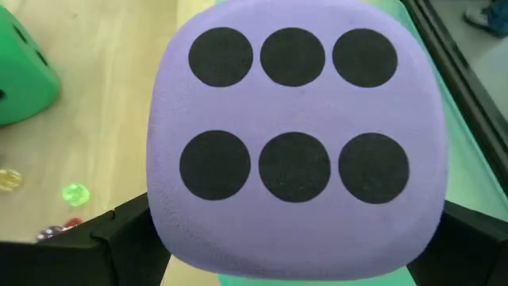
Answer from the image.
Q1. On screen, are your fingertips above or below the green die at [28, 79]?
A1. below

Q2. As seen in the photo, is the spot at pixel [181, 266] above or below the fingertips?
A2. below

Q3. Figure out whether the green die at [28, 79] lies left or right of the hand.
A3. left

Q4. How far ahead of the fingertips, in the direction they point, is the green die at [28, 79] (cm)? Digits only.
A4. 13.0

